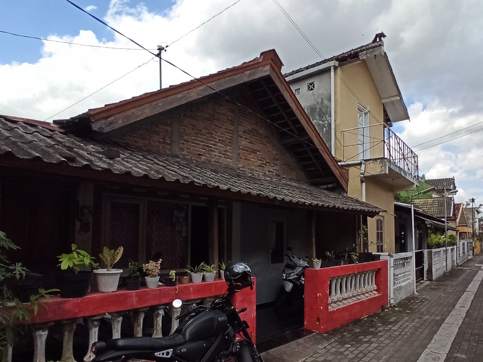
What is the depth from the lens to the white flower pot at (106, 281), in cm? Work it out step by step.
Opposite edges: (93, 271), (122, 271)
Actual size across the line of sight ≈ 28.6 cm
Size in the image = 122 − 93 = 29 px
Focal length ≈ 350 px
Depth = focal length × actual size ÷ size in the image = 350 × 28.6 ÷ 29 = 345.2 cm
